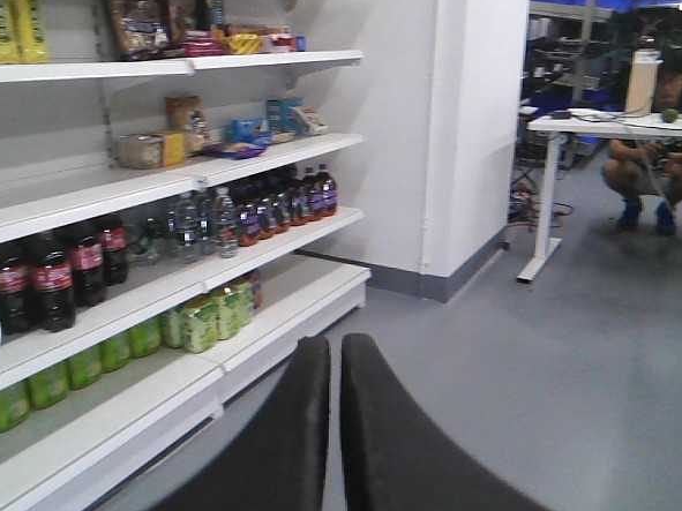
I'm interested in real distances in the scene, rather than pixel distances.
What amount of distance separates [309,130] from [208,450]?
120.2 cm

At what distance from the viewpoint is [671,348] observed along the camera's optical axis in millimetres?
2063

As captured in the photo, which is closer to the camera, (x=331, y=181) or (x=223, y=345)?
(x=223, y=345)

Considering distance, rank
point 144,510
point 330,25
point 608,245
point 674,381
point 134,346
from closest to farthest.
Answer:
point 144,510 < point 134,346 < point 674,381 < point 330,25 < point 608,245

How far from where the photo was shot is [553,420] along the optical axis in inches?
66.19

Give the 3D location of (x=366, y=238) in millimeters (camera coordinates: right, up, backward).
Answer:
(111, 78, -2554)

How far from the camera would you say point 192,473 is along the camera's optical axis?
1.49 m

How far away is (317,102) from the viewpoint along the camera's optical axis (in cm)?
243.7

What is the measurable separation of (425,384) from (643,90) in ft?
5.90

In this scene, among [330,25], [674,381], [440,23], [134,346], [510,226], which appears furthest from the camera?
[510,226]

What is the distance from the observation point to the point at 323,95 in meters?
2.42

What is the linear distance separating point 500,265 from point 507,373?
1.02 m

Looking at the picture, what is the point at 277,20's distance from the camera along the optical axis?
7.078 ft

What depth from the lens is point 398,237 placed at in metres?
2.48

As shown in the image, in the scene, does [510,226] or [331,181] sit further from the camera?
[510,226]

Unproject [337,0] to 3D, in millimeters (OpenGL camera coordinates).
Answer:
(-15, 1023, -2261)

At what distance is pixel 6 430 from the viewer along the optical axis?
1364 millimetres

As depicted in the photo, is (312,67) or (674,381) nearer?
(674,381)

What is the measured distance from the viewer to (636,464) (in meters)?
1.50

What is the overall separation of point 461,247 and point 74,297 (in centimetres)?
161.3

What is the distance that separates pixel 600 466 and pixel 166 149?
1452 millimetres

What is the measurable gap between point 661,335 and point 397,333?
97.4 centimetres

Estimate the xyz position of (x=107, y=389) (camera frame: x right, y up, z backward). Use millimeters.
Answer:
(-625, -359, -1541)
